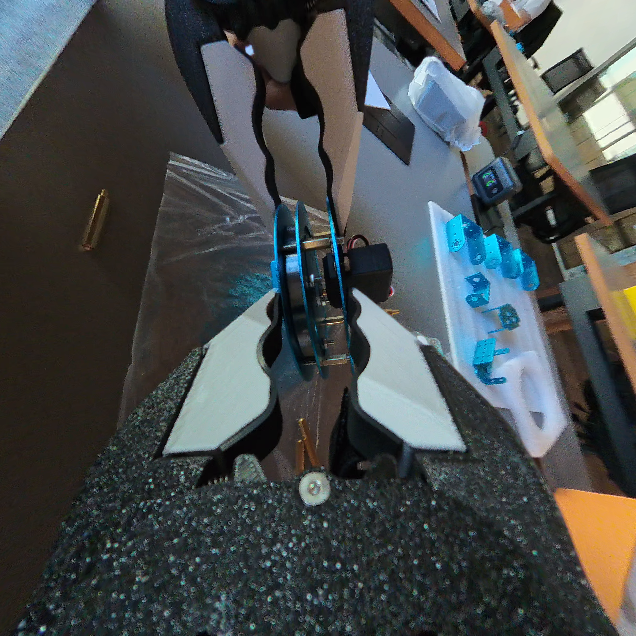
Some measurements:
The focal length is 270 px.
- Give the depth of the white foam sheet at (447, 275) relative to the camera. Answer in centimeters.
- 38.9 centimeters
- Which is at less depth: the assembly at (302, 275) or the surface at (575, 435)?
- the assembly at (302, 275)
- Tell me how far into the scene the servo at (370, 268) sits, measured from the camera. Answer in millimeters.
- 155 millimeters
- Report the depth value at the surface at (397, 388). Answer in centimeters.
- 7.8 centimeters
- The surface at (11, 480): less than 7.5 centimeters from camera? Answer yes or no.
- no
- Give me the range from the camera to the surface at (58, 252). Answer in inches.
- 6.4 inches
